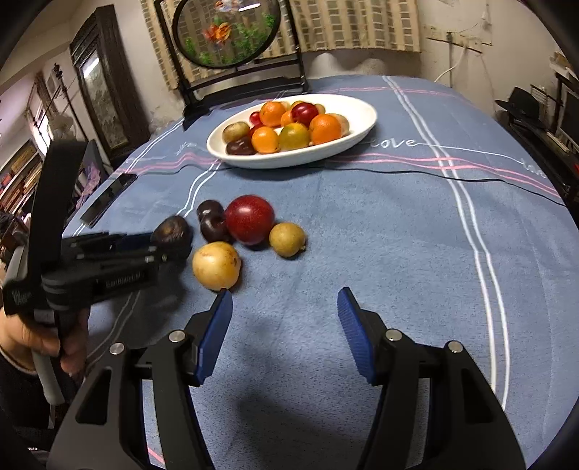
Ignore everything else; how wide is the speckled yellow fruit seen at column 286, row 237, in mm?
26 mm
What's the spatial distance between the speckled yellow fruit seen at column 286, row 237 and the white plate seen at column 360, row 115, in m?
0.252 m
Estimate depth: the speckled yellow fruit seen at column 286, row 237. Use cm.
16.2 cm
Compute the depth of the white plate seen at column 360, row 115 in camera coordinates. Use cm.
28.9 cm
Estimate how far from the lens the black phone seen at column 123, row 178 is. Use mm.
390 mm
